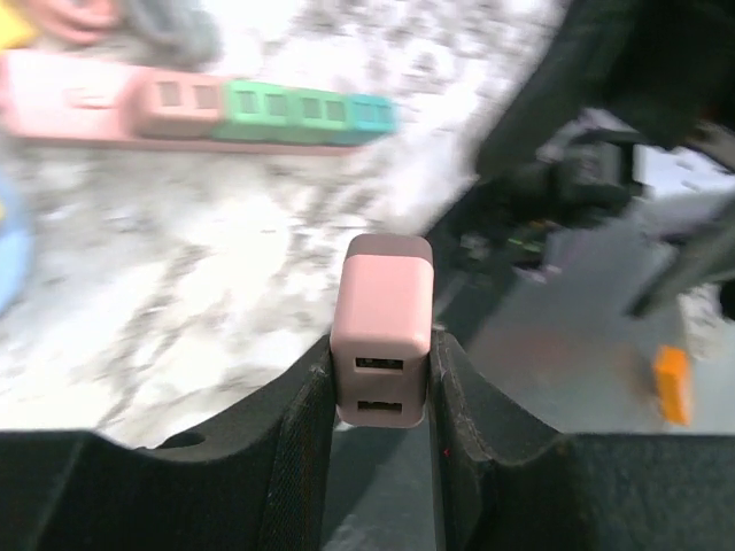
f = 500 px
I need to know which of point column 652, row 191 and point column 57, row 238 is farther from the camera.
(A) point column 57, row 238 (B) point column 652, row 191
B
depth from camera for point column 708, row 142
(A) 6.3 centimeters (B) 17.8 centimeters (C) 10.6 centimeters
B
Let me know the depth of point column 461, row 86.
(A) 51.4 centimeters (B) 109.3 centimeters
A
What's the 3D distance point column 109, row 435 to point column 53, row 45?
(A) 10.5 centimeters (B) 4.8 centimeters (C) 23.0 centimeters
C
Depth of point column 109, row 435 from the viewer?
(A) 31.0 centimeters (B) 14.2 centimeters
A
Point column 53, row 45 is how far from the camera?
(A) 14.2 centimeters (B) 29.9 centimeters
B
Tell me the distance from the camera to point column 583, row 186.
(A) 43.8 centimeters (B) 28.3 centimeters
A
